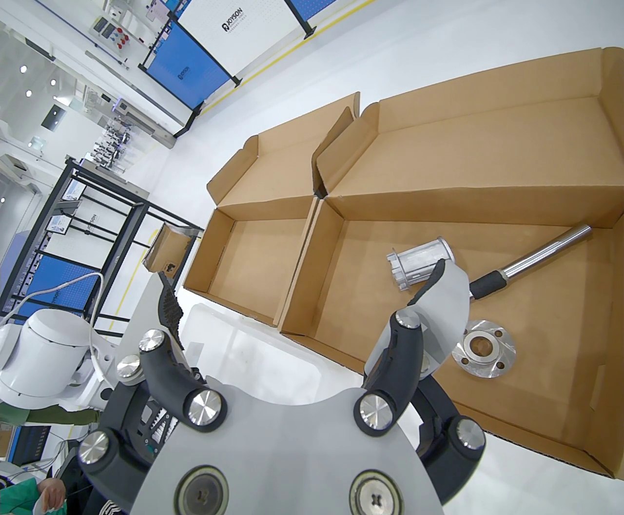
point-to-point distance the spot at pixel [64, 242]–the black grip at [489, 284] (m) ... 4.65
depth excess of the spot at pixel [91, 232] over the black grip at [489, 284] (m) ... 3.19
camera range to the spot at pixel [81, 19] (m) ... 2.45
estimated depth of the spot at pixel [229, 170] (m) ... 0.61
